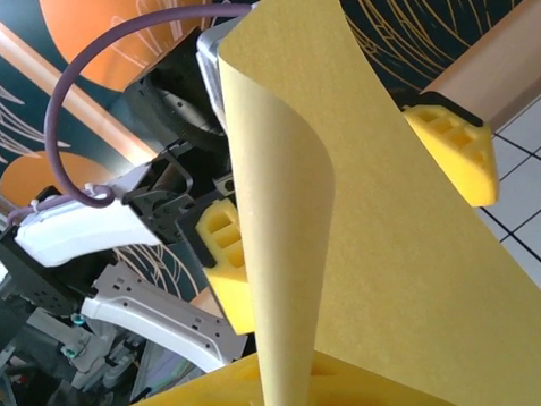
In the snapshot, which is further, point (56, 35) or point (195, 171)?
point (56, 35)

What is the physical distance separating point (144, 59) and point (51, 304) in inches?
16.02

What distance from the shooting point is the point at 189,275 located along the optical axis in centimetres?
88.6

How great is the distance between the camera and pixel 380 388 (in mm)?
71

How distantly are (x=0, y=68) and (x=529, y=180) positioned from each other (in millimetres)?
817

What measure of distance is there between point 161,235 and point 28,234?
0.168 meters

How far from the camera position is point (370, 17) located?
0.715m

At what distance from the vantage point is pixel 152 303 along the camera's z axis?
20.31 inches

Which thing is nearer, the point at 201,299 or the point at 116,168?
the point at 116,168

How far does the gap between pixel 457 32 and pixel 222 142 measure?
1.971 ft

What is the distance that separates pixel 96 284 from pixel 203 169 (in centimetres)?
24.4

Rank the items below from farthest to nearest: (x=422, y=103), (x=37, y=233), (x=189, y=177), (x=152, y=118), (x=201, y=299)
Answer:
(x=201, y=299), (x=37, y=233), (x=189, y=177), (x=152, y=118), (x=422, y=103)

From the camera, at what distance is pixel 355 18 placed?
28.16 inches

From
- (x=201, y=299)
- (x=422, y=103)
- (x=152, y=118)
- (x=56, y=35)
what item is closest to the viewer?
(x=422, y=103)

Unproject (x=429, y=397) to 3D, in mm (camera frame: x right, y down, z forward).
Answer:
(24, 30, 68)

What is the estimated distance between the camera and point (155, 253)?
0.865 metres

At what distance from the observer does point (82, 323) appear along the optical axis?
55.9 cm

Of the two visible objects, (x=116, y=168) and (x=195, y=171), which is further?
(x=116, y=168)

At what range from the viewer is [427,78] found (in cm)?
75.7

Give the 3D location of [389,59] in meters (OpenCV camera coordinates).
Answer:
(0.198, -0.239, 0.743)

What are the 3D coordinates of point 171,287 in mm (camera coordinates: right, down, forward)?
(-197, 169, 897)

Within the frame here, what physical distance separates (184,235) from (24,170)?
28.16 inches

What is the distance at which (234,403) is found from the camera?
71mm
